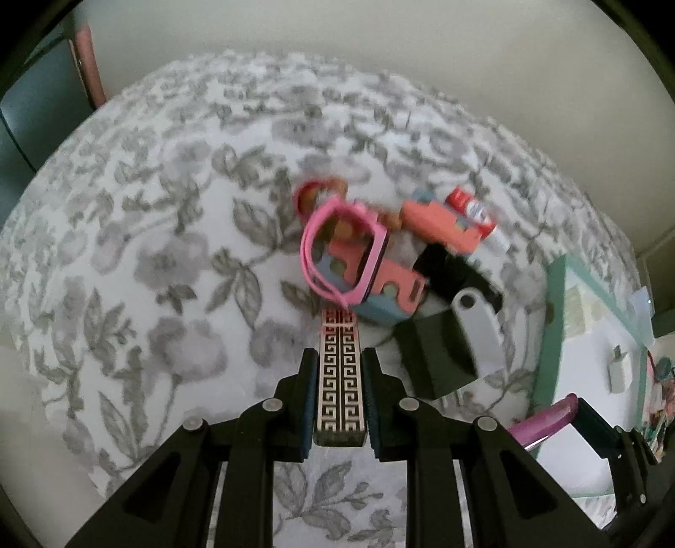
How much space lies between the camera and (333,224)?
0.167 m

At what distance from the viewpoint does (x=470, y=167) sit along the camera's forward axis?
0.255m

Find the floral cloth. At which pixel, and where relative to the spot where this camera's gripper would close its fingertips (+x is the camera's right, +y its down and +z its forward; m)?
(148, 253), offset (-0.159, -0.066, 0.046)

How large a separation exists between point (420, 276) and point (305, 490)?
16.3 cm

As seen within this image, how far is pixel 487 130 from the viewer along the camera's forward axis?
30.7 centimetres

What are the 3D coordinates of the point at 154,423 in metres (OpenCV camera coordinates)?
(-0.128, 0.094, 0.130)

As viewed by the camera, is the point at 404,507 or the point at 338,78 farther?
the point at 338,78

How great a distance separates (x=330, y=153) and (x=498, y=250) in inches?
7.44

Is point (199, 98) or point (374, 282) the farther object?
point (199, 98)

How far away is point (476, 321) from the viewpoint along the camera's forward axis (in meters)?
0.134

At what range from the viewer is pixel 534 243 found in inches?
8.87

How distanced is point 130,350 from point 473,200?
1.040ft

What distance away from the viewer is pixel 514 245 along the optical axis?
22.0 centimetres

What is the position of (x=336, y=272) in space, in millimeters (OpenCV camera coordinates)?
(0, -11, 168)

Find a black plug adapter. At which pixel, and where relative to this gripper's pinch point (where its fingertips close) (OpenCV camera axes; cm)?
(435, 354), offset (5.9, 0.4, 1.3)

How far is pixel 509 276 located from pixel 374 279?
0.492 ft

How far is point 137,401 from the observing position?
0.134 m

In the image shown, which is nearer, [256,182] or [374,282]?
[374,282]

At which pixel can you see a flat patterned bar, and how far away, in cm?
(340,380), 10.9 cm

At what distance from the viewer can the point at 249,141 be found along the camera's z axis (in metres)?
0.232
